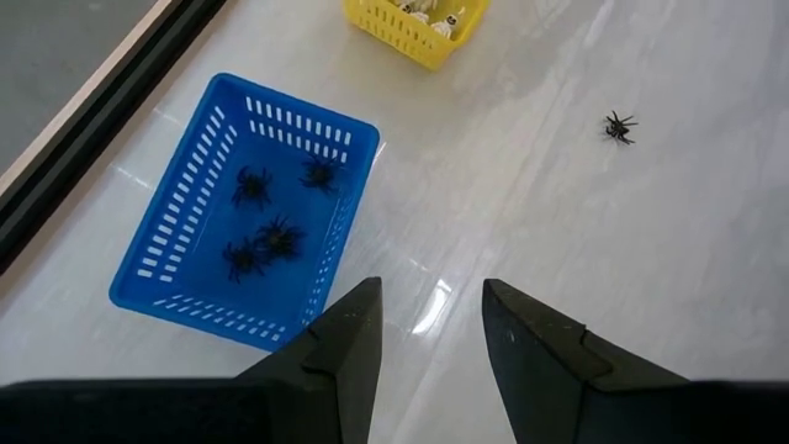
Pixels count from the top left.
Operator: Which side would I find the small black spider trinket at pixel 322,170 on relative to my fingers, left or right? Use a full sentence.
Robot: Horizontally, the small black spider trinket at pixel 322,170 is offset from the gripper to the left.
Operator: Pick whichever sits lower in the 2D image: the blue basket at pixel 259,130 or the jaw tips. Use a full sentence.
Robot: The jaw tips are lower in the 2D image.
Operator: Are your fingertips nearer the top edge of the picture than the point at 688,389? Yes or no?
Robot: Yes.
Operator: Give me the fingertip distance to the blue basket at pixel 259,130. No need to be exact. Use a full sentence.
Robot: The separation between the fingertips and the blue basket measures 23 cm.
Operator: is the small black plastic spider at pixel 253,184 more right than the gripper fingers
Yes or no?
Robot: no
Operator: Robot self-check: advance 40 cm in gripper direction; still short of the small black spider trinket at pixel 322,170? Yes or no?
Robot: no
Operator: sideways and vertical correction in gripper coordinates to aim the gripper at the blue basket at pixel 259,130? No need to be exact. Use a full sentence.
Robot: In the end effector's frame, pointing the fingers straight at the blue basket at pixel 259,130 calls for a shift of 11 cm left and 2 cm up.
